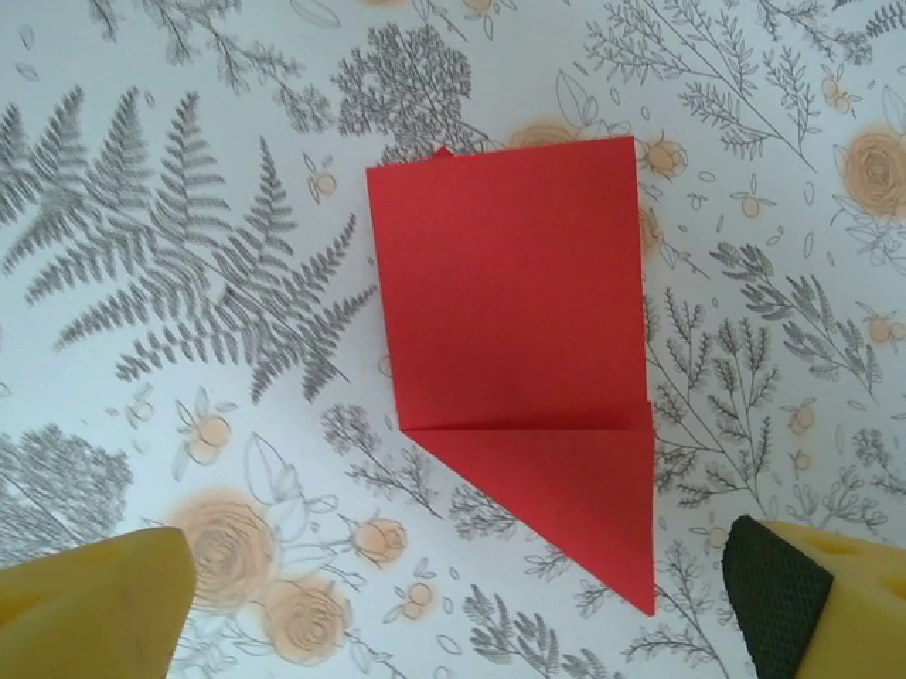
Side offset from my fingertips to the red paper at 517,354? (Unit: centimetres) Format: JSON Positive means right.
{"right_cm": 2.3}
Project the fingertip-to-red paper at 517,354 vector onto the approach axis: how long is it? (Unit: centimetres) Format: JSON
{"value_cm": 12.3}
